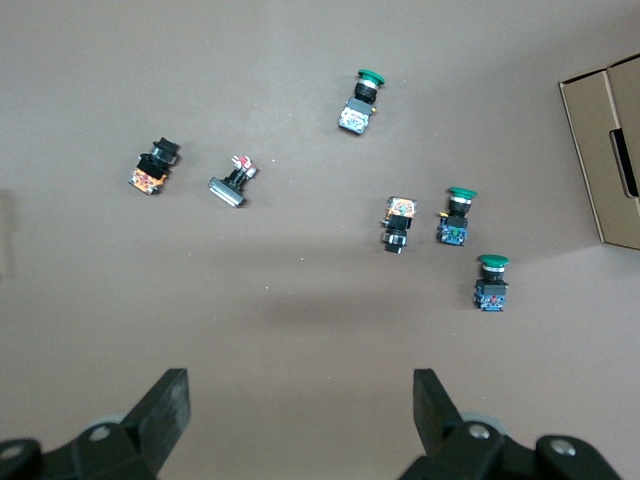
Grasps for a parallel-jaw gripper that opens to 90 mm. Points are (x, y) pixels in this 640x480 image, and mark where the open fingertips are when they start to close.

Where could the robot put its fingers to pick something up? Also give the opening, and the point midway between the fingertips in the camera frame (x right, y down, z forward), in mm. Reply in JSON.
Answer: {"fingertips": [[482, 312], [491, 251]], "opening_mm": 90, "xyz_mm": [239, 59, 559]}

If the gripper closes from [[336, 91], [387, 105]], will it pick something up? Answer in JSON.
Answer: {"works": true}

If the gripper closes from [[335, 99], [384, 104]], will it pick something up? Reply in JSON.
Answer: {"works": true}

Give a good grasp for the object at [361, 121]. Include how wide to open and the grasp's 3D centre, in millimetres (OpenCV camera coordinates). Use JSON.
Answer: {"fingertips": [[341, 96], [381, 113]], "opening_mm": 58, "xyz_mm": [52, -184, 519]}

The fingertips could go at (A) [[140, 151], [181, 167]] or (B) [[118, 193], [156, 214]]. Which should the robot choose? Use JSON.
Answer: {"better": "A", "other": "misses"}

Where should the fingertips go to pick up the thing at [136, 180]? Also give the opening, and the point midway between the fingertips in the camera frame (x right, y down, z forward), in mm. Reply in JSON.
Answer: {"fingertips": [[138, 154], [176, 176]], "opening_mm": 58, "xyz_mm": [-226, -104, 526]}

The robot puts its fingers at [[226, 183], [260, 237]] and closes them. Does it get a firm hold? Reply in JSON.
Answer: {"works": false, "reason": "finger_hits_object"}

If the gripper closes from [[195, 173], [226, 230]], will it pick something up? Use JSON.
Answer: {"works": false, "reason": "misses"}

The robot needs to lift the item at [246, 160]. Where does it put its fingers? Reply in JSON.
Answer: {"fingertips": [[210, 168], [254, 204]]}

